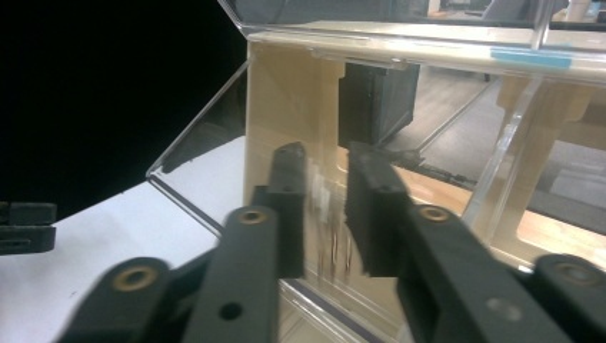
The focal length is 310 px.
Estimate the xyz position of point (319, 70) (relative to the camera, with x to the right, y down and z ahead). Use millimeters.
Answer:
(12, -70, 217)

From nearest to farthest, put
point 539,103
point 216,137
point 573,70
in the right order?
point 573,70 < point 539,103 < point 216,137

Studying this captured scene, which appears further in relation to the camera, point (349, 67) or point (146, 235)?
point (146, 235)

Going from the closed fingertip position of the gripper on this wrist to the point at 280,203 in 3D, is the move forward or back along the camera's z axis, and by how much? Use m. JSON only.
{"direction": "back", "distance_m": 0.032}

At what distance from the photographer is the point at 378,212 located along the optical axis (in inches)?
3.15

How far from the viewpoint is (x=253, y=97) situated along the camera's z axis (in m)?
0.183

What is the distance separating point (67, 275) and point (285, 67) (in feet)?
1.178

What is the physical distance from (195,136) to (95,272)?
301 mm

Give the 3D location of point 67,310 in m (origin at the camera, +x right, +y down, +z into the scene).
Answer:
(-0.242, 0.144, 0.317)

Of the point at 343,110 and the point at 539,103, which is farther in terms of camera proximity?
the point at 343,110

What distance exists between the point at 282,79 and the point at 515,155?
13.6 cm

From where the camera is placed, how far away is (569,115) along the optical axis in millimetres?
140

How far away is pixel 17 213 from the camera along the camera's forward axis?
1.121ft

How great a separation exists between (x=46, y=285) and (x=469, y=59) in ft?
1.483

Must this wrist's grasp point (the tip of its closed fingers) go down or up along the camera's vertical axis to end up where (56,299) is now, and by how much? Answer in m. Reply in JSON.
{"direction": "down", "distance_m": 0.131}

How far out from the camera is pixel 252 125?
189 mm

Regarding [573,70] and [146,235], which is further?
[146,235]

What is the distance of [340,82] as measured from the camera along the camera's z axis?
221 millimetres

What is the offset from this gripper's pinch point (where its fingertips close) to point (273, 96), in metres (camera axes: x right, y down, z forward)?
(-0.027, -0.053, 0.082)

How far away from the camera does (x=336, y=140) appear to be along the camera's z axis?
0.247 m

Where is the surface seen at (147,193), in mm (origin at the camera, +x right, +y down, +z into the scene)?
(-245, 36, 490)

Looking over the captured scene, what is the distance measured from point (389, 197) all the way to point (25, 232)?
0.346m

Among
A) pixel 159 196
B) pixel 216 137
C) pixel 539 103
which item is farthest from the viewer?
pixel 159 196

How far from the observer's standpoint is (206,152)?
0.568ft

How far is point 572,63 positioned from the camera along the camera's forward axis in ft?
0.283

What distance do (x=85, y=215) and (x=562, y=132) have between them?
54.1 cm

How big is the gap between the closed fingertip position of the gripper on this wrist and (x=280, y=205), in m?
0.035
